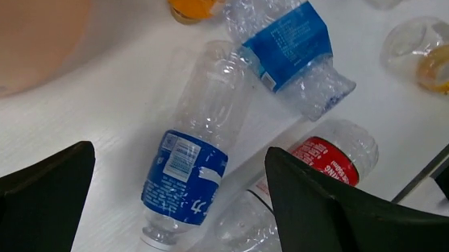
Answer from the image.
Input: Taking the top-left corner as the origin, which would have the maximum y pixel coordinate, the crumpled bottle seen at (288, 49) or the red-capped bottle seen at (328, 153)?
Output: the red-capped bottle
Input: To put the bin seen at (6, 0) at the image centre by turning the camera, should the camera turn right or left?
Output: left
Input: If the gripper swept sideways toward the crumpled bottle seen at (288, 49), which of its sides, right or left, would the gripper reach last, as seen from the camera?
Output: right
